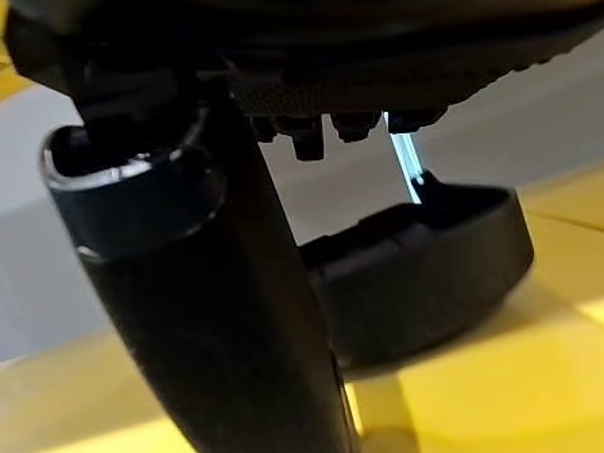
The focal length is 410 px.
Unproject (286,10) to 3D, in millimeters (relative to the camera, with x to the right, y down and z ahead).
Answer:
(-2, -28, 51)

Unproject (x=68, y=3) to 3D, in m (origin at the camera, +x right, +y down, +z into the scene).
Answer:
(-0.030, -0.029, 0.052)

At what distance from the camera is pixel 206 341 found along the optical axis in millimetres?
63

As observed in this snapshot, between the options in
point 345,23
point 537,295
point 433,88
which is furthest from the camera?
point 537,295

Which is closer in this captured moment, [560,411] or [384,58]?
[384,58]

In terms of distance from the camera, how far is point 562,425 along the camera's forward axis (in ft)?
0.337

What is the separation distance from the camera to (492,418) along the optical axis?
0.114 meters

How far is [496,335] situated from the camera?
0.152 meters

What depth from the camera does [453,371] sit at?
0.142m

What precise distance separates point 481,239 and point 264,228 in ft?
0.336

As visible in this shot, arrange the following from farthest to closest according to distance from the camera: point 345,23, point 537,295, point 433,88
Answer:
point 537,295 > point 433,88 > point 345,23

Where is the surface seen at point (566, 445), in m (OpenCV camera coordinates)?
(0.063, 0.052, 0.096)

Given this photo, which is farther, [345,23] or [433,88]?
[433,88]

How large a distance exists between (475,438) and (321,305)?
0.058 m

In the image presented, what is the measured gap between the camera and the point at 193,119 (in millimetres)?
57

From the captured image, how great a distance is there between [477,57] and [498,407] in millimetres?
101

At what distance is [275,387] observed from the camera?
0.069m

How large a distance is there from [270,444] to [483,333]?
0.110 meters

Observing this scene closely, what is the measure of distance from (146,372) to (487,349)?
0.125 metres

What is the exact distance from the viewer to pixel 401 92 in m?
0.074

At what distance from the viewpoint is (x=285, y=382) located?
69 millimetres

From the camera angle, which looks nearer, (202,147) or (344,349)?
(202,147)

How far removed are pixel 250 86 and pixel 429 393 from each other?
0.378 ft
